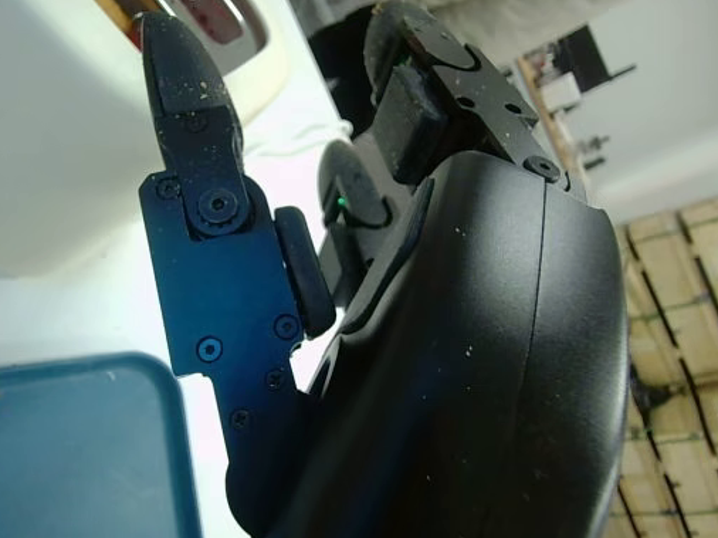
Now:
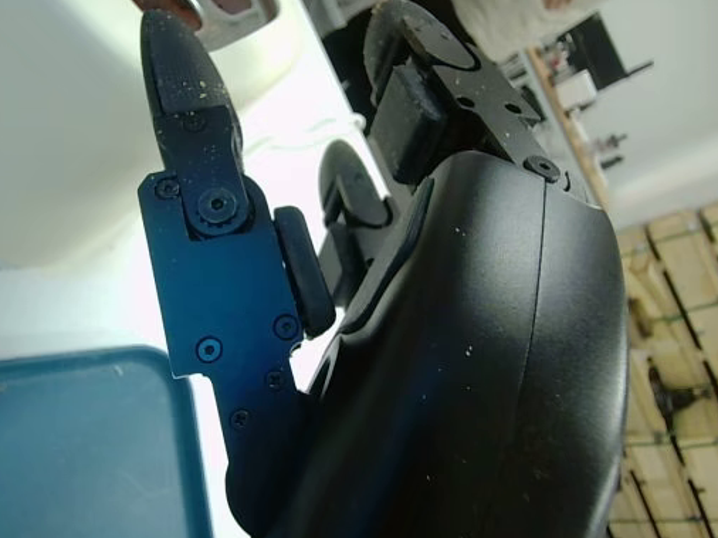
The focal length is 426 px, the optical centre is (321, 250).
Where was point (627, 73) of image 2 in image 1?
[611, 76]
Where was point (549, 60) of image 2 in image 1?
[535, 62]
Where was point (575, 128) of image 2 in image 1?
[559, 129]
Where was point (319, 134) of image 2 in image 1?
[308, 140]
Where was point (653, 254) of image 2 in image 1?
[632, 254]
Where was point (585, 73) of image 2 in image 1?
[570, 75]
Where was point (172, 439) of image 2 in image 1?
[162, 441]
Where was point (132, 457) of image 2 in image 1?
[124, 459]
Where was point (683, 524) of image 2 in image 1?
[659, 517]
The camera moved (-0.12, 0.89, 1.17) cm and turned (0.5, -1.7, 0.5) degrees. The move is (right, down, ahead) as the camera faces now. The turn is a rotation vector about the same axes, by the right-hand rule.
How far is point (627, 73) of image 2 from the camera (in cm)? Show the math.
Match in image 1: (611, 76)
Lens distortion: small
Corrected for the turn = (611, 76) rotated by (-0.5, 1.7, -0.5) degrees = (627, 74)
Parallax in y = 74 - 73 = 1 px, too small to triangulate
Depth by eye ≈ 300.6 cm
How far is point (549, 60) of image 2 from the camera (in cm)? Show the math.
Match in image 1: (535, 62)
Lens distortion: small
Corrected for the turn = (535, 62) rotated by (-0.5, 1.7, -0.5) degrees = (549, 62)
Parallax in y = 62 - 60 = 2 px, too small to triangulate
Depth by eye ≈ 325.3 cm
